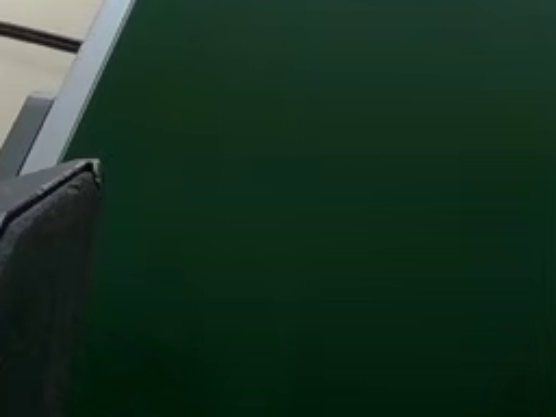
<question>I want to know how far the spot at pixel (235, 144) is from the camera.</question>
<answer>5.8 in.</answer>
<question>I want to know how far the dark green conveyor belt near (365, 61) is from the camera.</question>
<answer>6.0 in.</answer>
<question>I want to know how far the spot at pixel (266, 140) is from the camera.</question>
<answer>5.8 in.</answer>
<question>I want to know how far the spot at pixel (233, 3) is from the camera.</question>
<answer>6.6 in.</answer>
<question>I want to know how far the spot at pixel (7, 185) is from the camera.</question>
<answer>3.5 in.</answer>
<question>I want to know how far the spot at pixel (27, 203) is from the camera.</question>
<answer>3.3 in.</answer>
